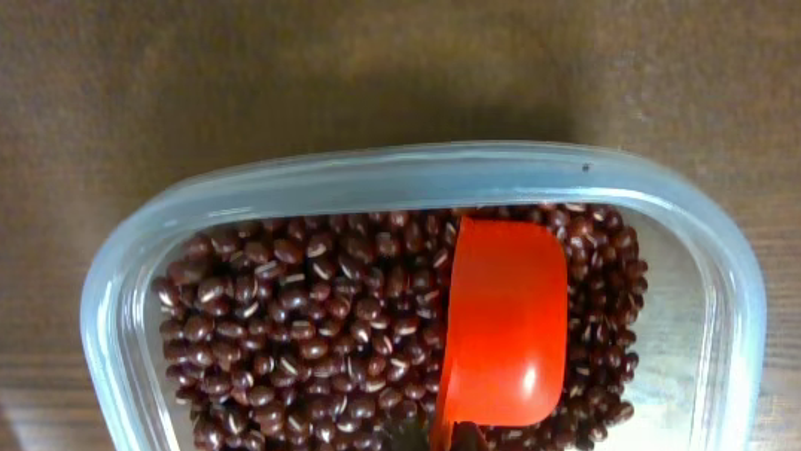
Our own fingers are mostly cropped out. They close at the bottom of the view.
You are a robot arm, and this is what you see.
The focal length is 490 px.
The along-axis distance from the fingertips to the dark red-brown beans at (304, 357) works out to 37 mm.
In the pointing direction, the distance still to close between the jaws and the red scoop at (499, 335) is 20 mm.
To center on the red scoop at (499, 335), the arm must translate right.
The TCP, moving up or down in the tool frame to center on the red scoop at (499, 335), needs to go 12 mm up.
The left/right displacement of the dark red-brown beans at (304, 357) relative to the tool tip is 39 mm left.
